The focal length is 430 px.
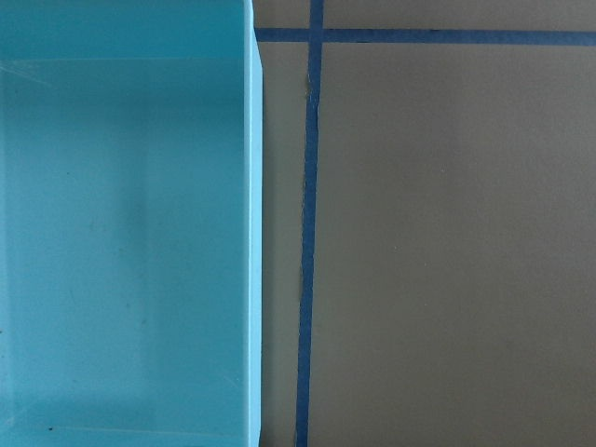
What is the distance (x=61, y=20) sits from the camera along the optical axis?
282 mm

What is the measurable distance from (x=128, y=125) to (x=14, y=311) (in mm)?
183

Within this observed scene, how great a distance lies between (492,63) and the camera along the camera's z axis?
328 mm

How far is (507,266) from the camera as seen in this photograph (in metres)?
0.338

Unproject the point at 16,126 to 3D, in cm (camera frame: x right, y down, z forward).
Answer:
(-22.8, -7.7, 34.6)

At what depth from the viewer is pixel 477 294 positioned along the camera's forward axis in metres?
0.341

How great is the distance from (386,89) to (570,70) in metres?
0.139

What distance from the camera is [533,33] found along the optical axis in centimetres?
32.5

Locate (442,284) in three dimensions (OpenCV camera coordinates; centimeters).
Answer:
(11.4, 4.9, 34.1)

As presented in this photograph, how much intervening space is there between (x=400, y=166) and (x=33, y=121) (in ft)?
0.970

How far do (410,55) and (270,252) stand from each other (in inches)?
7.40

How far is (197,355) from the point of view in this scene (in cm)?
35.2

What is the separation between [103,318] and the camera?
354mm

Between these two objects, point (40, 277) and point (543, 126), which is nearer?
point (543, 126)

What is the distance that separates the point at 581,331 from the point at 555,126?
16.2cm

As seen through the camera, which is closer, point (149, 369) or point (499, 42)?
point (499, 42)

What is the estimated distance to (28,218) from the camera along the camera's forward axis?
35.1cm

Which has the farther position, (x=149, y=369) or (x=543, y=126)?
(x=149, y=369)

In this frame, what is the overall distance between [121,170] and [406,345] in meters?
0.268

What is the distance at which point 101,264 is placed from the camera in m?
0.351

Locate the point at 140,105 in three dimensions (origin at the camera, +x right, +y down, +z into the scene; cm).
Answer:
(-12.6, -9.2, 34.0)
